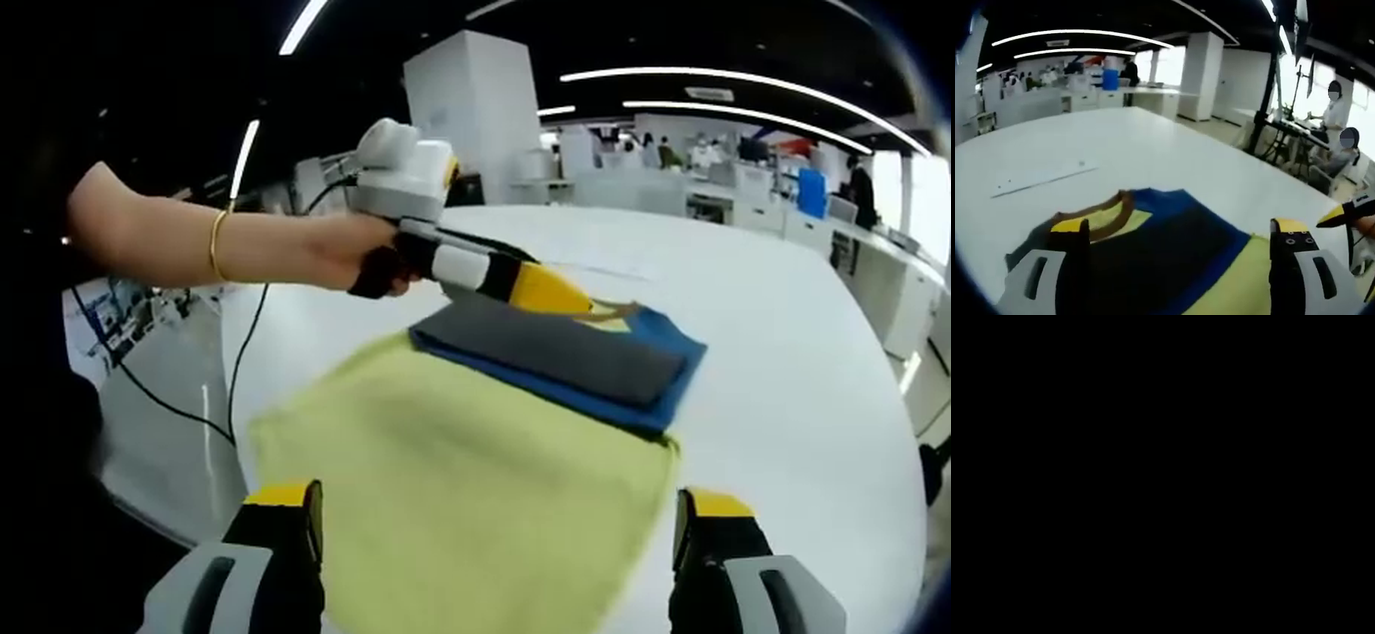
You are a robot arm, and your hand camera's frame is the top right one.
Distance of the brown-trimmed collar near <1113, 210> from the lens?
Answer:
22.0 centimetres
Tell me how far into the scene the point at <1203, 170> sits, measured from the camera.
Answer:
36.5 centimetres
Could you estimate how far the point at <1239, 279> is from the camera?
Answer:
13.4 centimetres
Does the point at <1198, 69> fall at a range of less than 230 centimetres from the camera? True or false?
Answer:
false
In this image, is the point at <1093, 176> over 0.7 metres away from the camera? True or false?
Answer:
false
